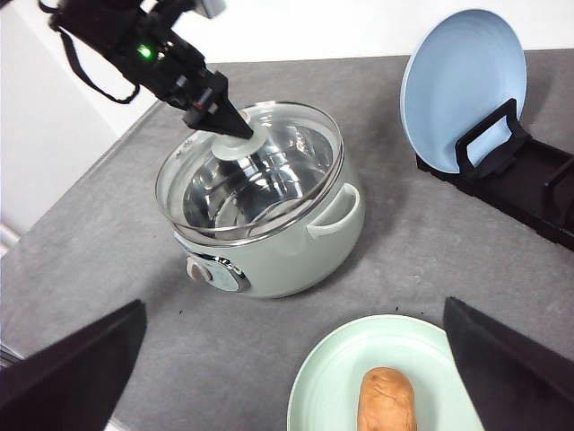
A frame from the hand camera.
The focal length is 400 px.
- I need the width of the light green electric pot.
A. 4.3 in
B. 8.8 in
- B.
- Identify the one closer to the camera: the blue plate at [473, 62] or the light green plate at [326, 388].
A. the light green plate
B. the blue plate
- A.
